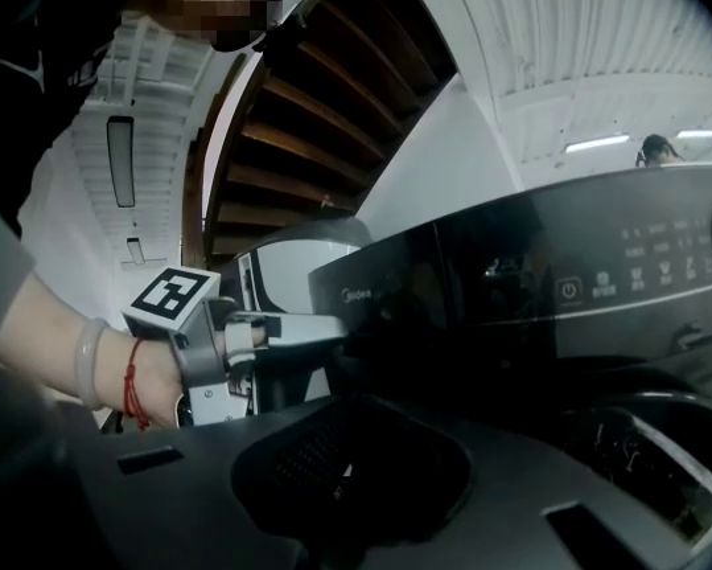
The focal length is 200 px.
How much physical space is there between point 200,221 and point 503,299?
1.804 meters

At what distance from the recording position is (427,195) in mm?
1573

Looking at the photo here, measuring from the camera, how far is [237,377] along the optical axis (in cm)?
14.0

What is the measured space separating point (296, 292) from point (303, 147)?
118.0 cm

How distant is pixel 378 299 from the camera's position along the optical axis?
0.200m

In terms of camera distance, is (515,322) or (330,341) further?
(330,341)

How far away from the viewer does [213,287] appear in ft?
0.487

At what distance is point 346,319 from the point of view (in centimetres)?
23.1

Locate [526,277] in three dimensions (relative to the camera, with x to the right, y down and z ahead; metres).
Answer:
(0.121, -0.007, 0.115)

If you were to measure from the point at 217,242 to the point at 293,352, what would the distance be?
1558 millimetres

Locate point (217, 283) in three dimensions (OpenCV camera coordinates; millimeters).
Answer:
(-122, -2, 155)

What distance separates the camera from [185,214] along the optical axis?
1.219m

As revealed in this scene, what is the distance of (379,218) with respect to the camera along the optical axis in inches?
72.41

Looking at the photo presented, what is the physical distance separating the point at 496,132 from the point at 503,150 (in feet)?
0.693

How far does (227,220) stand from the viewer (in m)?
1.200

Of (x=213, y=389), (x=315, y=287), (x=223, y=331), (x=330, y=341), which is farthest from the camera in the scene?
(x=315, y=287)

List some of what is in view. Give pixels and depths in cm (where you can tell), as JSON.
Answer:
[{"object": "control panel", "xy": [650, 266]}, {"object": "detergent drawer", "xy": [381, 304], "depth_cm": 19.8}]

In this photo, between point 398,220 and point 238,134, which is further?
point 398,220
